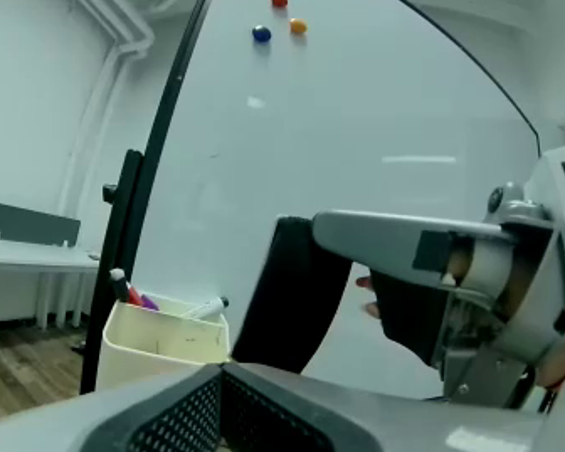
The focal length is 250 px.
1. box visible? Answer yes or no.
yes
